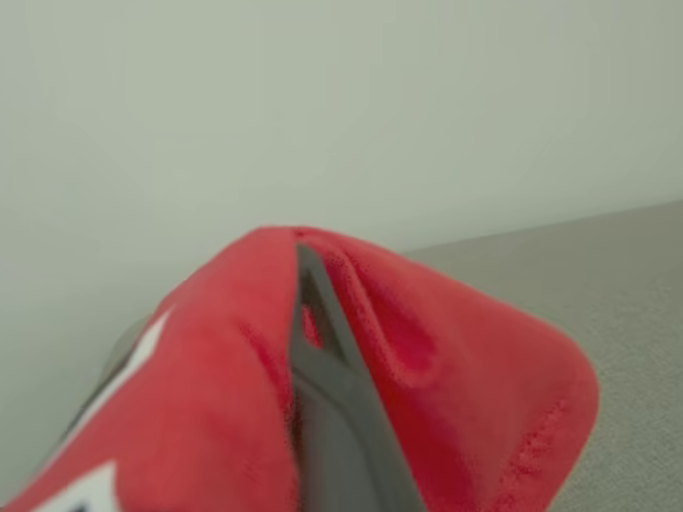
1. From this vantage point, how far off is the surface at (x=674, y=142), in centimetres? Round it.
77
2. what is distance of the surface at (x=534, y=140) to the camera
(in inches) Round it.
28
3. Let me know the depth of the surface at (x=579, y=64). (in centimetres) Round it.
70
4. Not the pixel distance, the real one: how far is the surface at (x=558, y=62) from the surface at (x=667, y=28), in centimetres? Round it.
12
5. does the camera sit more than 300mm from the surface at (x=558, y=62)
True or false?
True
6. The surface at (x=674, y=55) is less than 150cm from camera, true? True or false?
True
